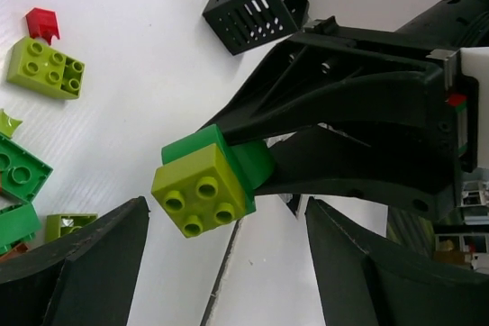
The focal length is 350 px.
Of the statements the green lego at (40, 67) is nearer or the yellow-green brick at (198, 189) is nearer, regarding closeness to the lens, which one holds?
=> the yellow-green brick is nearer
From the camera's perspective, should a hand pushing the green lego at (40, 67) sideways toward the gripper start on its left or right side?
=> left
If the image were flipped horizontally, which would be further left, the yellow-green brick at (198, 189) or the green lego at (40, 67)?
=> the yellow-green brick
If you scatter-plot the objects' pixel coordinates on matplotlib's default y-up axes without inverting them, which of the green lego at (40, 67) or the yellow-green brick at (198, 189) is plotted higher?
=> the yellow-green brick
